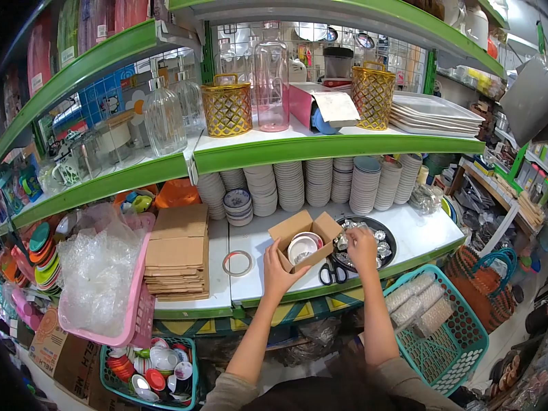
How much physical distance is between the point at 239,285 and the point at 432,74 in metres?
1.07

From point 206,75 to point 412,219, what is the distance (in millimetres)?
861

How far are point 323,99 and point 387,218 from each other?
525 mm

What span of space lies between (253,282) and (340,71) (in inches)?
25.44

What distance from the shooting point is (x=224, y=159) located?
35.8cm

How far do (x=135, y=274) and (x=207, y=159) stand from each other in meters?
0.33

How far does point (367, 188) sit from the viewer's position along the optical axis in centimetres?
63.8

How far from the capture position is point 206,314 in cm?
48.1

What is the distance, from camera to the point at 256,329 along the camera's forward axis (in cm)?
41.4

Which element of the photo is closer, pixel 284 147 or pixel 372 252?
pixel 284 147

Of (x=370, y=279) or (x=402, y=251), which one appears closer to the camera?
(x=370, y=279)

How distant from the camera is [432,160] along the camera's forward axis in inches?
92.82

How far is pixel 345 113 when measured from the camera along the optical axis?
335 mm

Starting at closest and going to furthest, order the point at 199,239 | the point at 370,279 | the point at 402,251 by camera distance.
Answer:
1. the point at 370,279
2. the point at 199,239
3. the point at 402,251

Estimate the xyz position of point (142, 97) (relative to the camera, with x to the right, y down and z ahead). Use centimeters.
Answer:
(-29.5, -23.4, 34.8)

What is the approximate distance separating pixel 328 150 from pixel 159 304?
0.60m

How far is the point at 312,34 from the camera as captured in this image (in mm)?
1708

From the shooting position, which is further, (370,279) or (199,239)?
(199,239)

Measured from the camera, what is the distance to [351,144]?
384mm

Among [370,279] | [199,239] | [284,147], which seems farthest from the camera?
[199,239]

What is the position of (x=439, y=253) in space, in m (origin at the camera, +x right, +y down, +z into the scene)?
(0.645, 0.194, 0.619)

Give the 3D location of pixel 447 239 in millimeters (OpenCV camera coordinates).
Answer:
(637, 129, 574)

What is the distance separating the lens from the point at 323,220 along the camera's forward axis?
561mm
